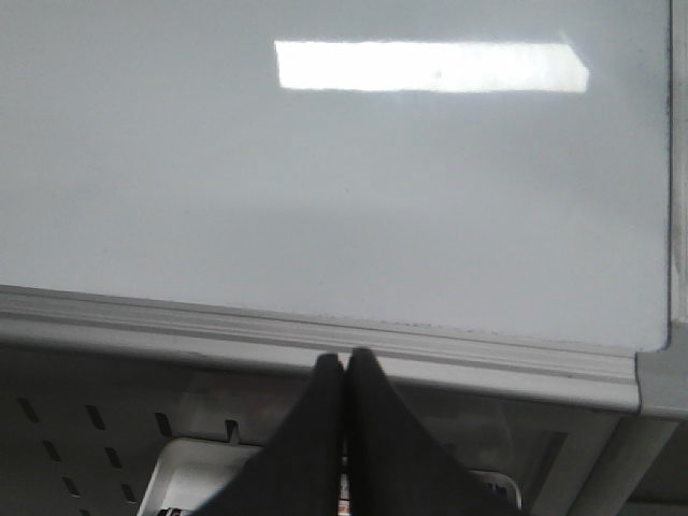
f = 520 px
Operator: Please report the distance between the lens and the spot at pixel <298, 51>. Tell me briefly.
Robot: It's roughly 20.0 centimetres from the lens.
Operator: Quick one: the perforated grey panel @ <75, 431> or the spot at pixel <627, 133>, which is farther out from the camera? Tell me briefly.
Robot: The perforated grey panel @ <75, 431> is more distant.
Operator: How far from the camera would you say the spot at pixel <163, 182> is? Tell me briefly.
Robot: The spot at pixel <163, 182> sits about 19.7 centimetres away.
